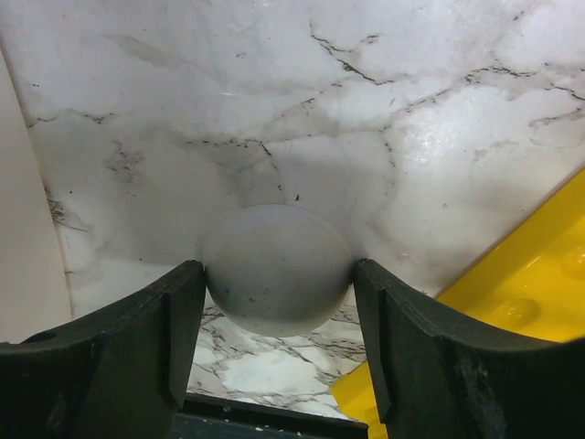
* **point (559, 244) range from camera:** 120 mm
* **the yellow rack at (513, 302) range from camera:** 133 mm
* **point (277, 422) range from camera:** 225 mm
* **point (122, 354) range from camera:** 76 mm
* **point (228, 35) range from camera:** 108 mm
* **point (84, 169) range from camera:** 136 mm
